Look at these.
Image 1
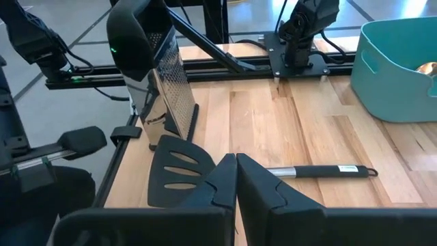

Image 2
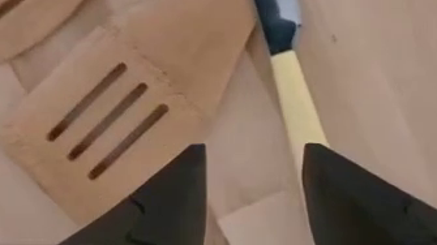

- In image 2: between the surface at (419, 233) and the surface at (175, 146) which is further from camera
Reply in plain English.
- Between the surface at (419, 233) and the surface at (175, 146), the object deeper in the scene is the surface at (175, 146).
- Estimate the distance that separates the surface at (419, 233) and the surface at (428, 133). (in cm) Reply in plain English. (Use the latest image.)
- As the crow flies, the surface at (419, 233) to the surface at (428, 133) is 13.0 cm.
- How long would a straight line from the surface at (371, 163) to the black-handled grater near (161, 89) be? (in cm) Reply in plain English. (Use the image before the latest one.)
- From the surface at (371, 163) to the black-handled grater near (161, 89) it is 35.1 cm.
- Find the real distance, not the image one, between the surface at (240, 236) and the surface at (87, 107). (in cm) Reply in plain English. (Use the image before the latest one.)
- The real-world distance between the surface at (240, 236) and the surface at (87, 107) is approximately 190.3 cm.
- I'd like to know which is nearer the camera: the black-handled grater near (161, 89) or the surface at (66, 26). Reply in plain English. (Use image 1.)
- The nearer to the camera, of the black-handled grater near (161, 89) and the surface at (66, 26), is the black-handled grater near (161, 89).
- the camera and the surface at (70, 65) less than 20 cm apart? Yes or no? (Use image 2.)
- yes
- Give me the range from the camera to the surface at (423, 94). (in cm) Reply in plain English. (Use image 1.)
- The z-distance from the camera to the surface at (423, 94) is 33.6 cm.
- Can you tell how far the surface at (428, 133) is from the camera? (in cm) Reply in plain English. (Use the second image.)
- Seen from the camera, the surface at (428, 133) lies at a depth of 17.9 cm.
